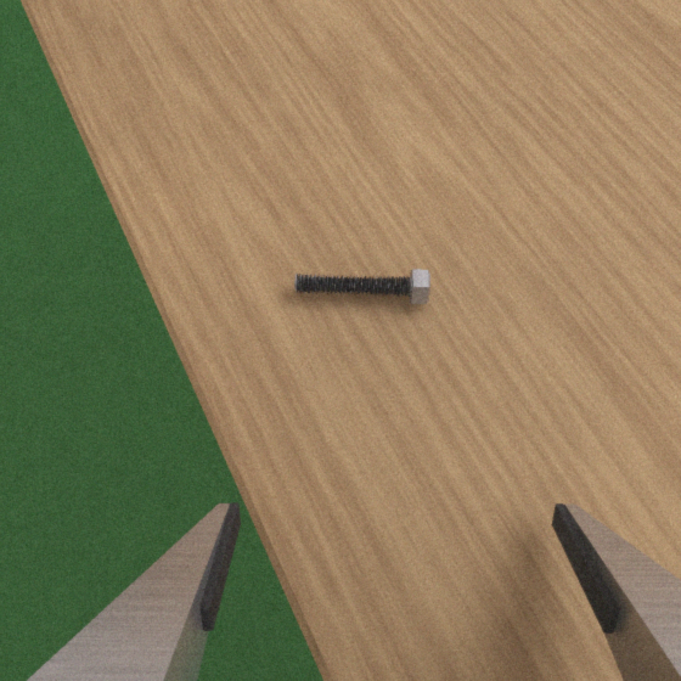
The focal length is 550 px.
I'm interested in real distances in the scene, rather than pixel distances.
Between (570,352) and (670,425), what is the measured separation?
3.0cm

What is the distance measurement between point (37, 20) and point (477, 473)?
22.2 centimetres

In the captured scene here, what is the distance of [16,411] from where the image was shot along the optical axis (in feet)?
3.305

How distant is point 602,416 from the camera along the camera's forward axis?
143mm

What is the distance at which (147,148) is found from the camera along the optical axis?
0.179m

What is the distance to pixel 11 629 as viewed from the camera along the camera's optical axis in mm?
861

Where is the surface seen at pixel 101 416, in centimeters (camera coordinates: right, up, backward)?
(-43.6, -13.9, -100.5)

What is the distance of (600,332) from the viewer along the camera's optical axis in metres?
0.153

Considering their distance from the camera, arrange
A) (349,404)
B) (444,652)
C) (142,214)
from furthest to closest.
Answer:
1. (142,214)
2. (349,404)
3. (444,652)

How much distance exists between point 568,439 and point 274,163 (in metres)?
0.120

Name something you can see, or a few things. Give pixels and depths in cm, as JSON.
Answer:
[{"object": "bolt", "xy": [381, 286], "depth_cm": 15.1}]

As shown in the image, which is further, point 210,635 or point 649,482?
point 210,635

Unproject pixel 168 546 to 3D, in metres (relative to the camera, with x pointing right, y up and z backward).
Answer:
(-0.285, -0.342, -0.913)

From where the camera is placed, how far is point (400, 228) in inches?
6.58

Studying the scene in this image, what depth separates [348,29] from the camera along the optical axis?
204 mm

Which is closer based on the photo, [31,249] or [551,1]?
[551,1]

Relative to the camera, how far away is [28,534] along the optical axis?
919 mm

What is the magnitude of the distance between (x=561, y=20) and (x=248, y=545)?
0.877 metres
